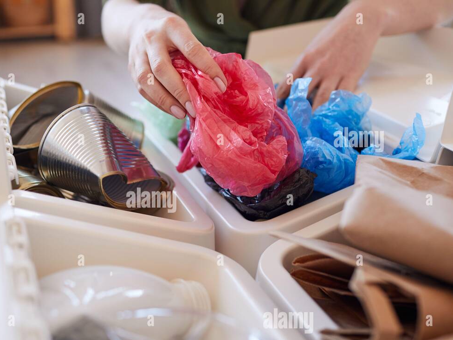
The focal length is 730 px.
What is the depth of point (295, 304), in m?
0.754
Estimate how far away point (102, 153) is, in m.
0.897
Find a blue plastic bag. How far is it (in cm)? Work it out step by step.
Pixel: (340, 135)
Endpoints: (289, 117), (415, 156)
Span in pixels = √((415 − 289)² + (156 − 117)²) = 132 px
Actual span ≈ 18.3 cm
Distance from the camera = focal length × actual span ÷ span in pixels = 730 × 18.3 ÷ 132 = 101.2 cm
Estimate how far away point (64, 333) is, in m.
0.678
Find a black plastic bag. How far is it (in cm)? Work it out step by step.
Pixel: (271, 196)
Endpoints: (213, 188), (312, 191)
Span in pixels = √((312 − 213)² + (191 − 188)²) = 99 px
Actual span ≈ 12.8 cm
Distance from the camera = focal length × actual span ÷ span in pixels = 730 × 12.8 ÷ 99 = 94.4 cm
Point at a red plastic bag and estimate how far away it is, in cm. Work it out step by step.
Pixel: (239, 126)
Endpoints: (209, 48), (268, 185)
Span in pixels = √((268 − 209)² + (185 − 48)²) = 149 px
Actual span ≈ 19.0 cm
Distance from the camera = focal length × actual span ÷ span in pixels = 730 × 19.0 ÷ 149 = 93.1 cm
